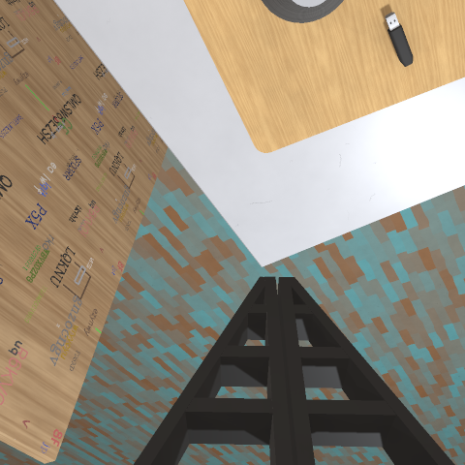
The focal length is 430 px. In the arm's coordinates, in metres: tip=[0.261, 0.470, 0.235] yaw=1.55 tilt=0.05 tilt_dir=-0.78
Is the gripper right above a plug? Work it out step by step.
Plug: pixel (399, 40)
Where the gripper would land: (266, 10)
Error right in the image ≈ 0.117 m
Error up in the image ≈ -0.021 m
Image right, in the arm's axes = (cos(yaw), sin(yaw)) = (cos(1.55), sin(1.55)) = (0.021, 1.000)
Image up, in the arm's axes = (-sin(yaw), cos(yaw)) = (-1.000, 0.021)
Move = error right × image right + error up × image up = 0.117 × (0.021, 1.000) + (-0.021) × (-1.000, 0.021) = (0.023, 0.117) m
Target = tip + move = (0.261, 0.470) + (0.023, 0.117) = (0.284, 0.587) m
Distance to move = √(0.023² + 0.117²) = 0.119 m
Lined up (within 0.02 m)? 0.119 ≥ 0.02, so no
